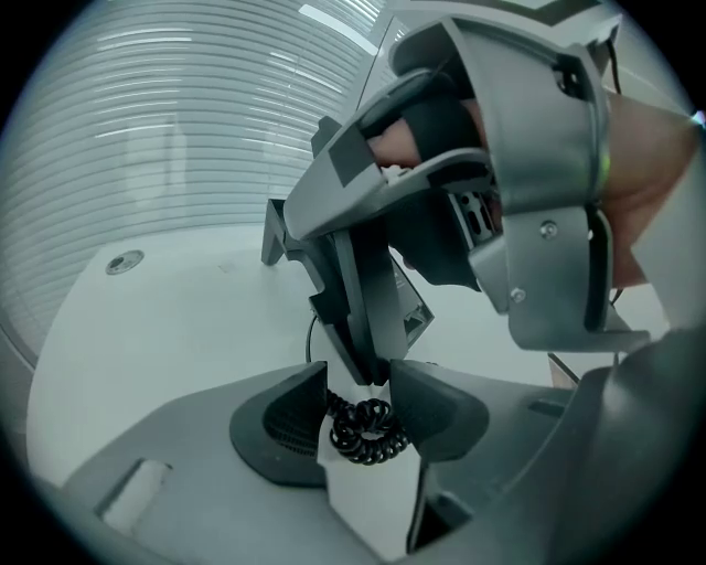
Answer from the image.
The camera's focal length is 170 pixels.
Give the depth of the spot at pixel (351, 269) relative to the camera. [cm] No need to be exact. Maybe 11cm.
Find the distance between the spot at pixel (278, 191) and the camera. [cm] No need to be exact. The spot at pixel (278, 191) sits about 35cm away.
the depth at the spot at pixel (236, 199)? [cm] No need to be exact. Approximately 29cm.
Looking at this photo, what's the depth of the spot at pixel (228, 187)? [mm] It's about 269mm away.
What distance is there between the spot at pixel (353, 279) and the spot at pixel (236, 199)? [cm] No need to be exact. I'd say 36cm.
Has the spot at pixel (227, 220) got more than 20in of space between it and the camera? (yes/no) No.
